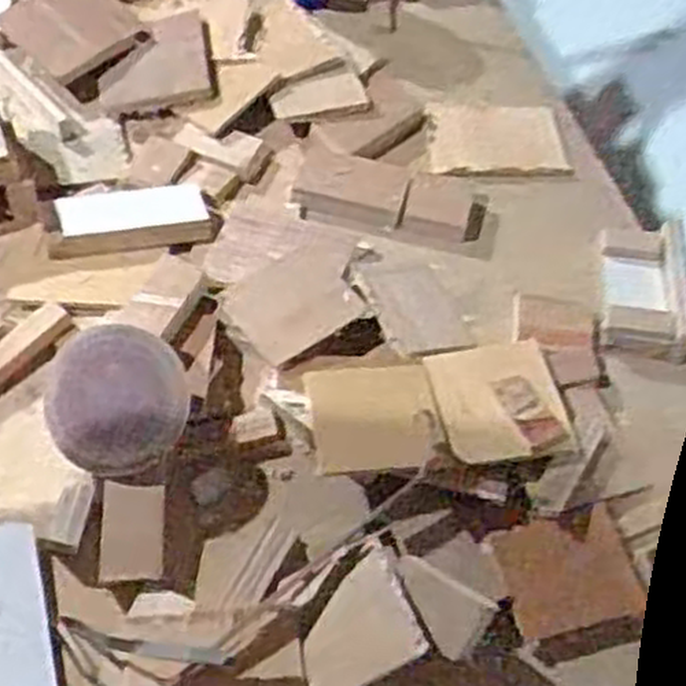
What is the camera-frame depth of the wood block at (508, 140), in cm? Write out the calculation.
Edges: (426, 139), (562, 139)
Actual size parallel to the image plane ≈ 9.6 cm
Apparent size = 562 − 426 = 136 px
Focal length ≈ 970 px
Depth = focal length × actual size ÷ apparent size = 970 × 9.6 ÷ 136 = 68.5 cm
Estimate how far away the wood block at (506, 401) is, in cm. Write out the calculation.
Edges: (482, 345), (517, 460)
Actual size parallel to the image plane ≈ 6.9 cm
Apparent size = √((517 − 482)² + (460 − 345)²) = 120 px
Depth = focal length × actual size ÷ apparent size = 970 × 6.9 ÷ 120 = 55.8 cm
